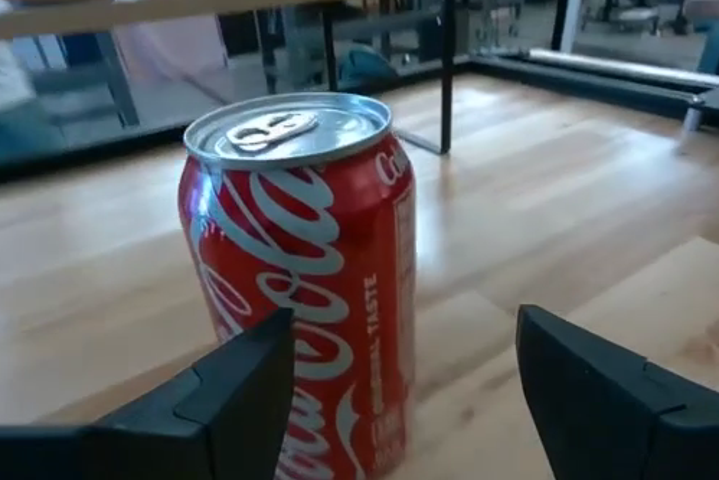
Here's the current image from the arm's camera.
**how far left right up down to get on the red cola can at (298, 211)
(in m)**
0.024 left and 0.027 up

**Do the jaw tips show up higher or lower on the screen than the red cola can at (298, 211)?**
lower

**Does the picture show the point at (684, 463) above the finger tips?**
no

